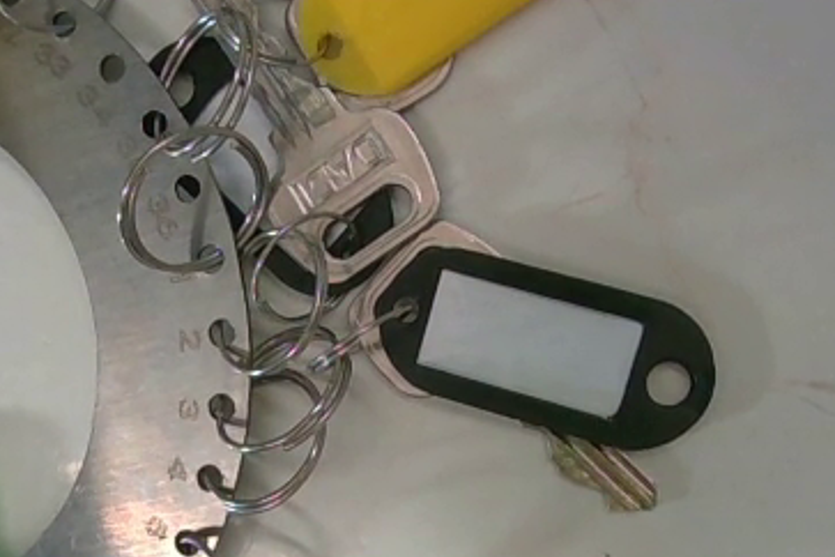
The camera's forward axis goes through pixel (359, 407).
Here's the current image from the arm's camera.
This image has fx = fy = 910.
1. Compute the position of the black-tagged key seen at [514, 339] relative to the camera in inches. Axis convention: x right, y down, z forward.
(0.9, -0.4, 5.2)
